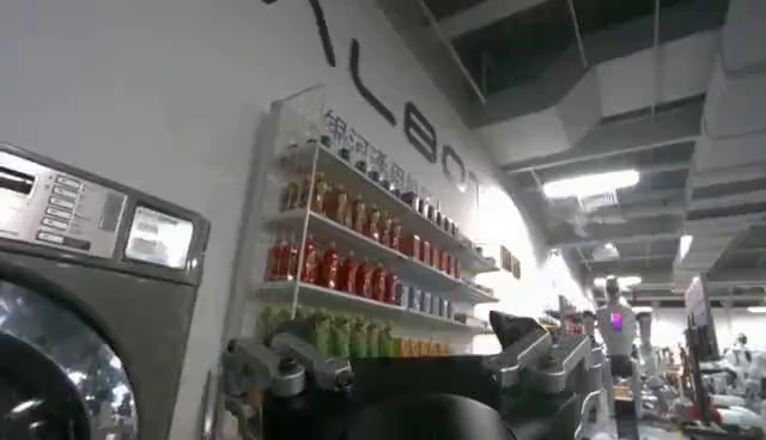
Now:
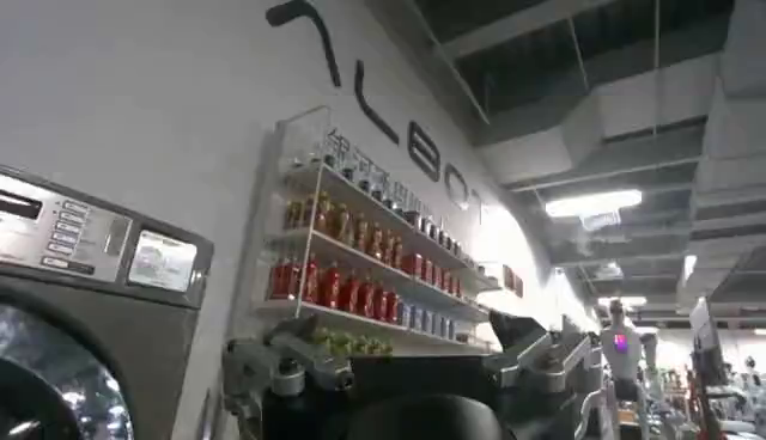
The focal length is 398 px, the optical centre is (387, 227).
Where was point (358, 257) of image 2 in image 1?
[356, 238]
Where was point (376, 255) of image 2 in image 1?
[374, 236]
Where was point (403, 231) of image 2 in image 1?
[401, 212]
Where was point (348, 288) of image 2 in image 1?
[347, 269]
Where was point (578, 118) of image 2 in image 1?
[576, 98]
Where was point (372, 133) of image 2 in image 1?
[369, 113]
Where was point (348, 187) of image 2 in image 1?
[345, 168]
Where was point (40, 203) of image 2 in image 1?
[32, 178]
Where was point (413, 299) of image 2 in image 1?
[411, 280]
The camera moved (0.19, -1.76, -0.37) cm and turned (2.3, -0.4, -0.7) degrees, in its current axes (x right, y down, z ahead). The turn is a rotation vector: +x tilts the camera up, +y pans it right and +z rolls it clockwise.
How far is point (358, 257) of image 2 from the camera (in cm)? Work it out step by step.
In image 1: (356, 238)
Lens distortion: small
Without the rotation = (356, 238) rotated by (-2.3, 0.4, 0.7) degrees = (359, 254)
Parallax in y = 254 - 257 = -3 px, too small to triangulate
Depth: about 203.3 cm
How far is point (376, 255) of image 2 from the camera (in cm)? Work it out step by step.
In image 1: (374, 236)
Lens distortion: small
Without the rotation = (374, 236) rotated by (-2.3, 0.4, 0.7) degrees = (377, 252)
Parallax in y = 252 - 255 = -3 px, too small to triangulate
Depth: about 225.8 cm
